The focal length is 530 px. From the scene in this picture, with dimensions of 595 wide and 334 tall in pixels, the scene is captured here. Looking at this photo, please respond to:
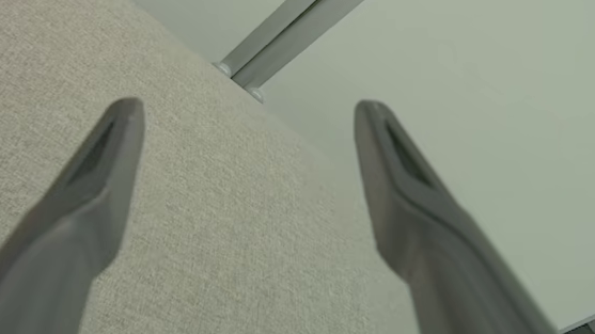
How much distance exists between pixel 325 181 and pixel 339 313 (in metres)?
0.14

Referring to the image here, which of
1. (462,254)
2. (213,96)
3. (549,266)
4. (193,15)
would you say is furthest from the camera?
(549,266)

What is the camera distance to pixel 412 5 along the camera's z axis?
0.73 meters

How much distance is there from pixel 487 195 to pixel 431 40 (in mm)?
350

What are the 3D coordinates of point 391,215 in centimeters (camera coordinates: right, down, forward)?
(1.4, 0.7, 8.5)

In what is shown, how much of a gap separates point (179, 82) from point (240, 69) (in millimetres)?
413

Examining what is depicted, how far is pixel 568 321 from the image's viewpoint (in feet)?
4.13

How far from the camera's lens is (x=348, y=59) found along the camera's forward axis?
0.78m

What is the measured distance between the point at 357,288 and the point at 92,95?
23.6 centimetres

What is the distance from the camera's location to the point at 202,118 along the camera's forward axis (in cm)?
37.4

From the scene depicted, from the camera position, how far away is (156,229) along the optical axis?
278 millimetres

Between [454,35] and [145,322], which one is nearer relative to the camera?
[145,322]

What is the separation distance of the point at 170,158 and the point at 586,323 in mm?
1266

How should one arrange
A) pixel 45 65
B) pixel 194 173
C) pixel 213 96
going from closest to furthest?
pixel 45 65, pixel 194 173, pixel 213 96

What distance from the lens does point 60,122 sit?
0.866 ft

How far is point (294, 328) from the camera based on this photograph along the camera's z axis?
322 millimetres

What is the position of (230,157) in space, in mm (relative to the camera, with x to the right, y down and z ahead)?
(-48, -7, 374)

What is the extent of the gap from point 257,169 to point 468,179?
2.136 feet

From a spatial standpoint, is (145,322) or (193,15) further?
(193,15)

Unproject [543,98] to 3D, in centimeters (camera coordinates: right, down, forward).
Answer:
(38.2, -11.0, 85.1)

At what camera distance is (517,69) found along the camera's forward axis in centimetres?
81.1

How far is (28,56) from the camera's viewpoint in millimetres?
270

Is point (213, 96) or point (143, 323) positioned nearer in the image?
point (143, 323)
